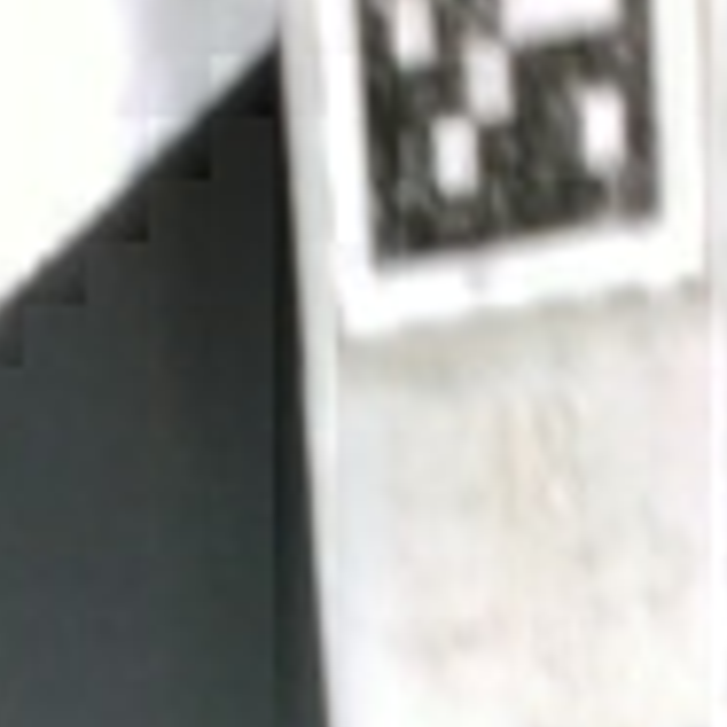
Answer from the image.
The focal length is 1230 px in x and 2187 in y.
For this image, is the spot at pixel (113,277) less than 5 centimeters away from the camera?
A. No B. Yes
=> A.
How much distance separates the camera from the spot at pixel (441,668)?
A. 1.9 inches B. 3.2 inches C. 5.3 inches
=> B.
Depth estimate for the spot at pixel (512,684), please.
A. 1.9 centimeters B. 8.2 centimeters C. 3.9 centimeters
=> B.
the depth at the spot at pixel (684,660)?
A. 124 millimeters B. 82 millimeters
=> B.
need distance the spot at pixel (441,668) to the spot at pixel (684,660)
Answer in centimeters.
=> 1.6 centimeters
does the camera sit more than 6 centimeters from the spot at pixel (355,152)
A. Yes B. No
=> A.
